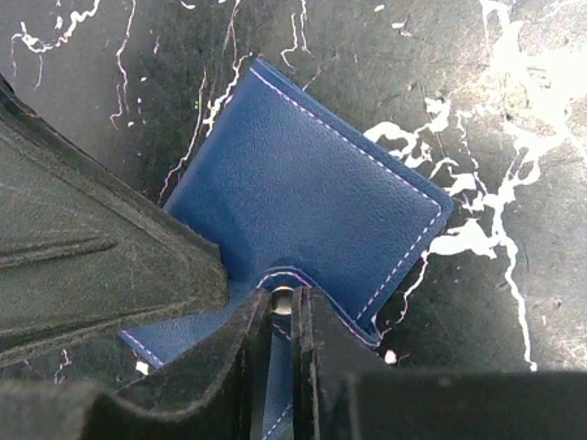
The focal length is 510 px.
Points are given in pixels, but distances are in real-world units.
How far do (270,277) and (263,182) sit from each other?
29mm

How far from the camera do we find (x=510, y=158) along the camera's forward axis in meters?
0.145

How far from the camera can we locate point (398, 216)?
0.462 feet

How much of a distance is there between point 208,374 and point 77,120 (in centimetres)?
14.2

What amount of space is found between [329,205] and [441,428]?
110mm

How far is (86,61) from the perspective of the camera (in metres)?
0.194

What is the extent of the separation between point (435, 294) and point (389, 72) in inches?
2.72

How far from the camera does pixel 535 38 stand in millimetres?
140

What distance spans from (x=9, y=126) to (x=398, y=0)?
110 mm

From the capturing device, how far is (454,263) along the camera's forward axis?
154mm

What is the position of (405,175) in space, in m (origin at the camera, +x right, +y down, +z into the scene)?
(0.030, -0.012, 0.138)

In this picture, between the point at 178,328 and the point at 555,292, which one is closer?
the point at 555,292

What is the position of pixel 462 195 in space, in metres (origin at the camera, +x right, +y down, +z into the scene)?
(0.050, -0.007, 0.151)

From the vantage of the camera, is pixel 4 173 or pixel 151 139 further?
pixel 151 139

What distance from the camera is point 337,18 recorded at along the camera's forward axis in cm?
15.9

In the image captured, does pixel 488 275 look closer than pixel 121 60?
Yes

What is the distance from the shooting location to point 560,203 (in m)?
0.141

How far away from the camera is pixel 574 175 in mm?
139

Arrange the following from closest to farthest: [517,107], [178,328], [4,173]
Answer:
[4,173] → [517,107] → [178,328]

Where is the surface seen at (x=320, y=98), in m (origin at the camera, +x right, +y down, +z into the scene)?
(0.009, -0.038, 0.163)

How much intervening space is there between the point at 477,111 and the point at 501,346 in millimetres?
70

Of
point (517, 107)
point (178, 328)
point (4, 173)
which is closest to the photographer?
point (4, 173)

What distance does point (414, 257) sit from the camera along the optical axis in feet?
0.466
